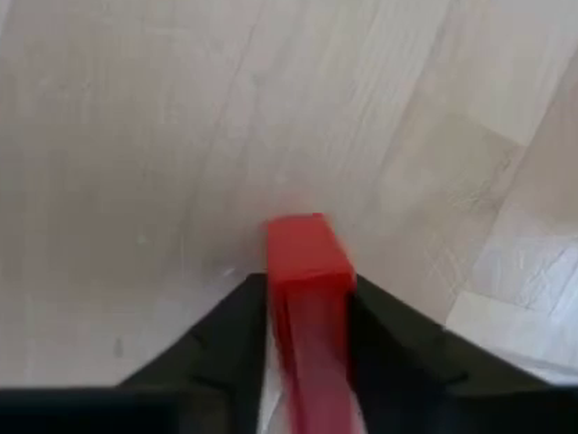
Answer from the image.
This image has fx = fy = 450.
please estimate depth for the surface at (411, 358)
2.6 in
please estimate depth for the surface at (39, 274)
3.9 in
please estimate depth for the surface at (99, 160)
3.8 in
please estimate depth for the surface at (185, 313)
4.6 in
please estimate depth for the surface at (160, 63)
3.8 in
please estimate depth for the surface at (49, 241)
3.9 in
